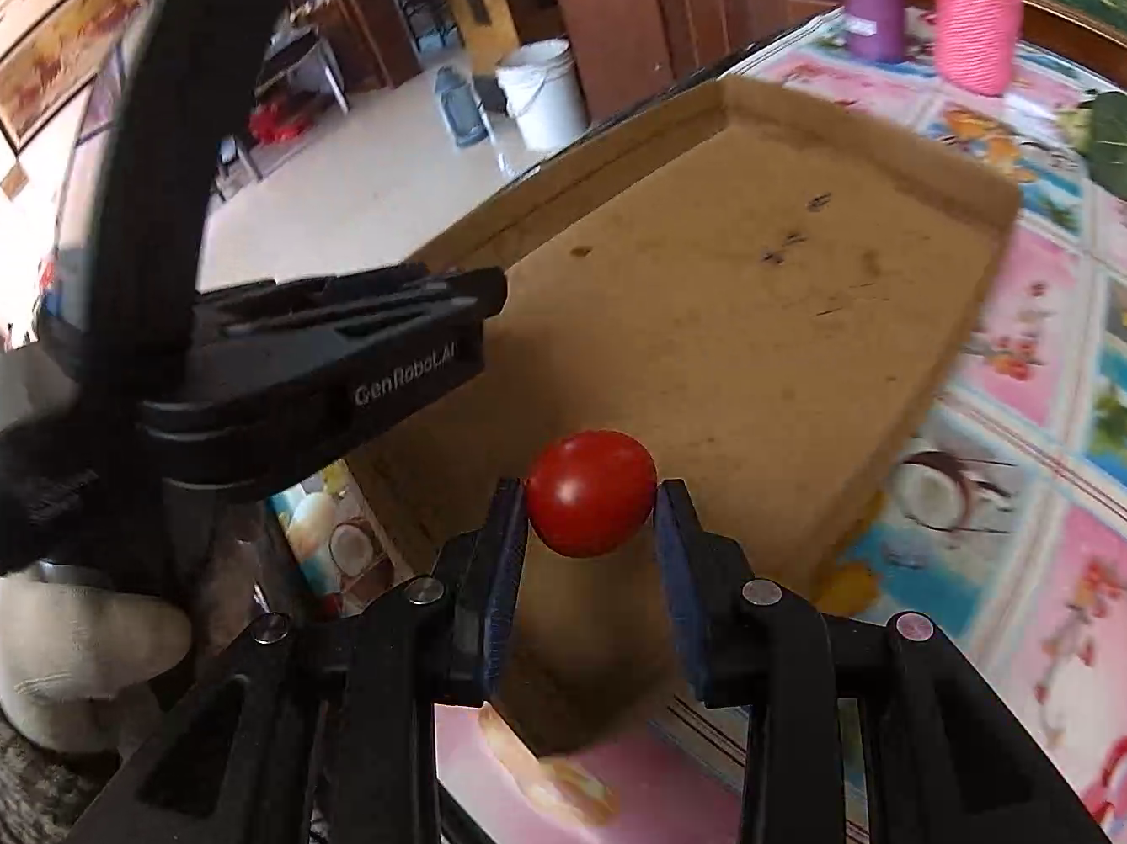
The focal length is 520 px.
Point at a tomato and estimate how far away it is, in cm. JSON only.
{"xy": [590, 485], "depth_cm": 11.2}
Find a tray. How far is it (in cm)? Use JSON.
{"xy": [750, 280], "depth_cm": 22.1}
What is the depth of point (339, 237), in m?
1.902
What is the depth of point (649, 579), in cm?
15.2
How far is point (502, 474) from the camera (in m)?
0.189
